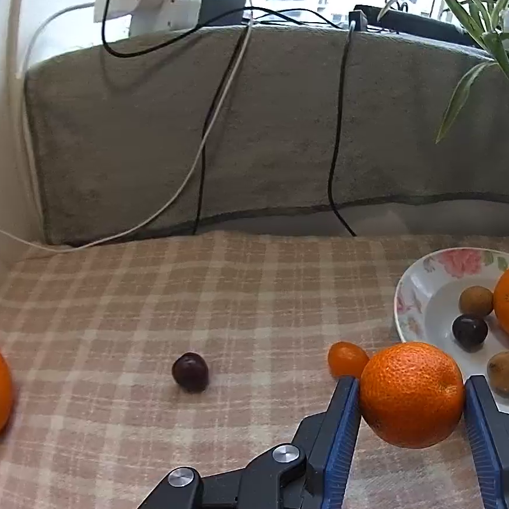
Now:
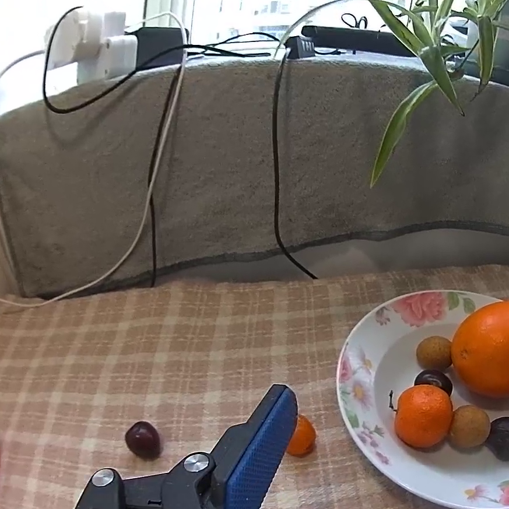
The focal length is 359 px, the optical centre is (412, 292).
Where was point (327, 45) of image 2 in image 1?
[375, 24]
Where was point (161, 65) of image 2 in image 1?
[226, 24]
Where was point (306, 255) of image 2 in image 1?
[348, 213]
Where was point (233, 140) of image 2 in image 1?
[292, 98]
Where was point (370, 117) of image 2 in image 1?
[420, 90]
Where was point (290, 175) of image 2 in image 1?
[342, 136]
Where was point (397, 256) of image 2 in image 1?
[431, 222]
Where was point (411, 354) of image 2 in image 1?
[455, 300]
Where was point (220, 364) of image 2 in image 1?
[269, 303]
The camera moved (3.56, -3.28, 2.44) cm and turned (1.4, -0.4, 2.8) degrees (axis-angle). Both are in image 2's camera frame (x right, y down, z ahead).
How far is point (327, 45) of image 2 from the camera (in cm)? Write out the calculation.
In image 1: (375, 24)
Lens distortion: too large to triangulate
Depth ≈ 28.6 cm
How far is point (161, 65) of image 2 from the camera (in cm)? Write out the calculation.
In image 1: (226, 24)
Lens distortion: too large to triangulate
Depth ≈ 18.9 cm
